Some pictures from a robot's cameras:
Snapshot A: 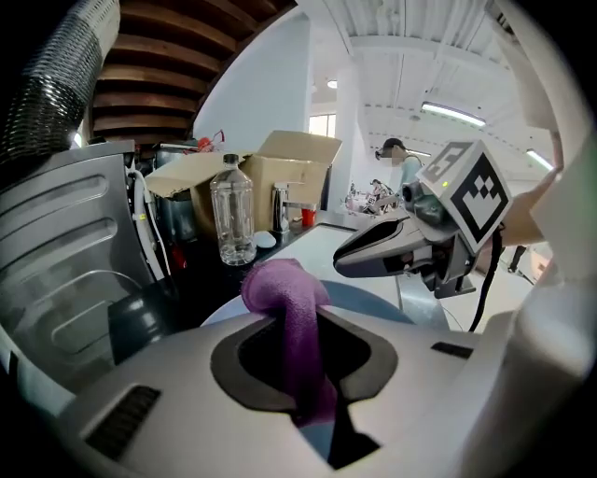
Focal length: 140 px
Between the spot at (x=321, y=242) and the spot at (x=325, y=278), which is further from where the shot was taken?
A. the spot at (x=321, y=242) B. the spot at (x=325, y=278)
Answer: A
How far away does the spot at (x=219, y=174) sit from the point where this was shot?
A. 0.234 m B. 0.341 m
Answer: A
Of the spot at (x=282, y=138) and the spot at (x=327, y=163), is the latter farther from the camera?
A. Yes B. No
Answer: B
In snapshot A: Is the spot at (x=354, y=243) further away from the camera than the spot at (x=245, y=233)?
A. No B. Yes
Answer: A
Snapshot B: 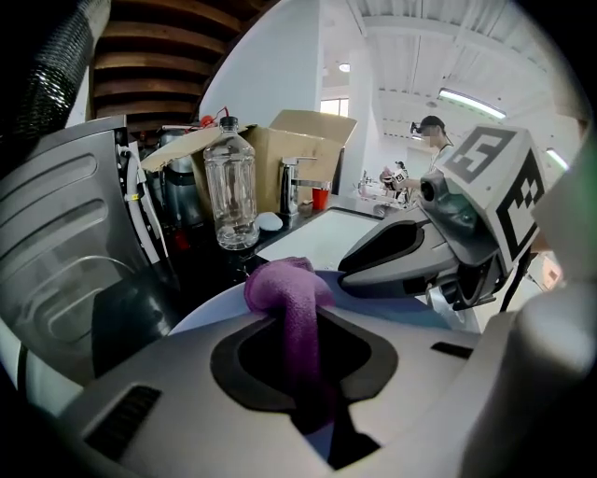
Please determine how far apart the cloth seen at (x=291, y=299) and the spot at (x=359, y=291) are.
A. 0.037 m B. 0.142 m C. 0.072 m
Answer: C
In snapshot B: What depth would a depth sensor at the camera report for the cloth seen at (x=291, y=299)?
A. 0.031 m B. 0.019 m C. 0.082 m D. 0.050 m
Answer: C
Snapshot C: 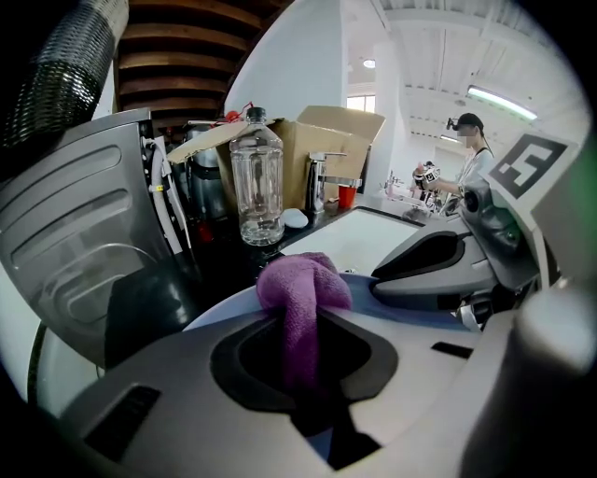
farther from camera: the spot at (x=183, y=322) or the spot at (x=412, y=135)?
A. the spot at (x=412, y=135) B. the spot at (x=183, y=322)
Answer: A
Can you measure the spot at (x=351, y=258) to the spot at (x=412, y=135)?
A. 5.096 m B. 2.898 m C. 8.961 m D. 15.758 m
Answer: A
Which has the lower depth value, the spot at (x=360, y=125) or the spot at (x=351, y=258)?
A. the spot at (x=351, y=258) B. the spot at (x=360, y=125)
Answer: A
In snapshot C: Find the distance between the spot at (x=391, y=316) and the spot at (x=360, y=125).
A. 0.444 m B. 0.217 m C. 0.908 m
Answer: C
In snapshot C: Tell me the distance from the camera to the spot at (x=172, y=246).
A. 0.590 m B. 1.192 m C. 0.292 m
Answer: C
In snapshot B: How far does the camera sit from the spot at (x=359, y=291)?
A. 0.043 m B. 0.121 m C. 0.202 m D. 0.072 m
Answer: B
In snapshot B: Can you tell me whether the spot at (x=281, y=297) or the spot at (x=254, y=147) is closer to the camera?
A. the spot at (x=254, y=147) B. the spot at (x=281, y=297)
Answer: B
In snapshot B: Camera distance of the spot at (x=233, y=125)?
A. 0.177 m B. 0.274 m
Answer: A
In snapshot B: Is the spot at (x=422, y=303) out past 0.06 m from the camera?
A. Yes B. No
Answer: A
